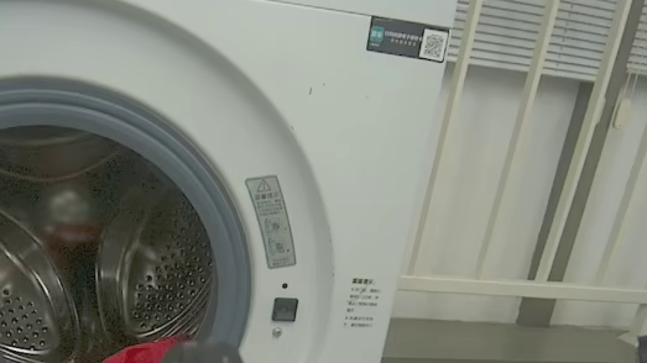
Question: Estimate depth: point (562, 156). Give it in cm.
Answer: It's about 167 cm away.

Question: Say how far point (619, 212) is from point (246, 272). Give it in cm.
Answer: About 143 cm, straight-line.

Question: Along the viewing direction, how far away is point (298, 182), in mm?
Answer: It's 493 mm away.

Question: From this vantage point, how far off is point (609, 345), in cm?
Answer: Looks like 176 cm.

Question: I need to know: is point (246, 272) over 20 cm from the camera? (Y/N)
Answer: Y.

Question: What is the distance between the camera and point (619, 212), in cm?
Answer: Roughly 169 cm.

